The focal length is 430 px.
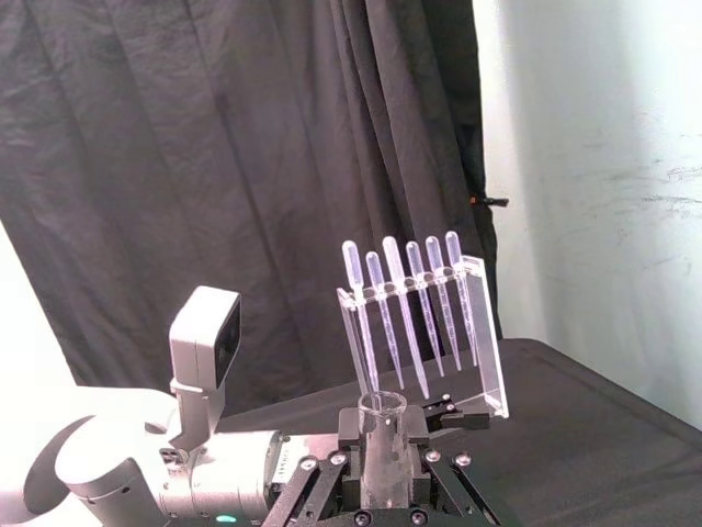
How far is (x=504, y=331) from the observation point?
1.53 m

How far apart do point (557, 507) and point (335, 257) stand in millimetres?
818

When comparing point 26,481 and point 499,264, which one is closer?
point 26,481

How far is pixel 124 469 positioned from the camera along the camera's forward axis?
28.6cm

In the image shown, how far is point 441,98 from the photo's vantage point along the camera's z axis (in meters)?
0.79

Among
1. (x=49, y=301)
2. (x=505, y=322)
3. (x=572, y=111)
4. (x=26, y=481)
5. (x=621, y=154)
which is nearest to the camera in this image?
(x=26, y=481)

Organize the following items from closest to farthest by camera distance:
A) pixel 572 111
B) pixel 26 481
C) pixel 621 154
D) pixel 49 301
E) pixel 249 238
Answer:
pixel 26 481, pixel 621 154, pixel 572 111, pixel 249 238, pixel 49 301

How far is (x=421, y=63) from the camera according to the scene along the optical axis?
77.2cm

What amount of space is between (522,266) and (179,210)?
982 millimetres

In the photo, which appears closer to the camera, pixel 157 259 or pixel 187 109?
pixel 187 109

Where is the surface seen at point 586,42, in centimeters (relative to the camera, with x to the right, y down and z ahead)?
(42.9, -42.4, 79.4)

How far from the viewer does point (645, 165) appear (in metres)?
0.73

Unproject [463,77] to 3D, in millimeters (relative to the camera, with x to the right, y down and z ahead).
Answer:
(253, -451, 1003)

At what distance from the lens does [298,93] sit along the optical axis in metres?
1.05

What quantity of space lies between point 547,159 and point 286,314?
75.7 centimetres

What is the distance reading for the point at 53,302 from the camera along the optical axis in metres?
1.24

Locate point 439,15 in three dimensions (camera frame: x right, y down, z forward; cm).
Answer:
(18.9, -57.3, 96.3)

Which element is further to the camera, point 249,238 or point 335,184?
point 249,238

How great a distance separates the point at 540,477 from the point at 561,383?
0.17 metres

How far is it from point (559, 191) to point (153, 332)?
3.710ft

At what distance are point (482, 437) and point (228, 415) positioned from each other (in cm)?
94.2

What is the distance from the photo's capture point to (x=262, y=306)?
1.17 m

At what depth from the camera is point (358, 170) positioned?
1005 millimetres
